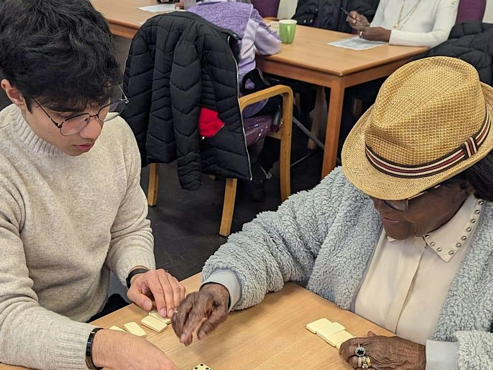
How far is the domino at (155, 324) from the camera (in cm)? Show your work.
Edge pixels: (143, 317), (166, 329)
Real size ≈ 5.8 cm
Size in pixels = √((166 − 143)² + (329 − 317)²) = 26 px
Focal length ≈ 640 px
Depth = focal length × real size ÷ size in pixels = 640 × 5.8 ÷ 26 = 142.8 cm
